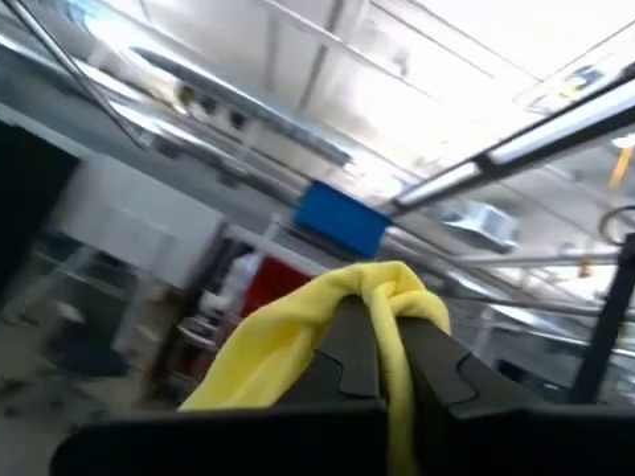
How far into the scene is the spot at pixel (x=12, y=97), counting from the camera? 484 cm.
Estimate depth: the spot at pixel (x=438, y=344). 8 cm.
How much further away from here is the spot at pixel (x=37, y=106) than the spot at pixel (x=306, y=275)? 264 cm.
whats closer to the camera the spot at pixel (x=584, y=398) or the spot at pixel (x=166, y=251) The spot at pixel (x=584, y=398).
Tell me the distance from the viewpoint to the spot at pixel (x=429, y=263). 448 cm.
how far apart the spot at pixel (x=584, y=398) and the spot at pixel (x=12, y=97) 587 cm.
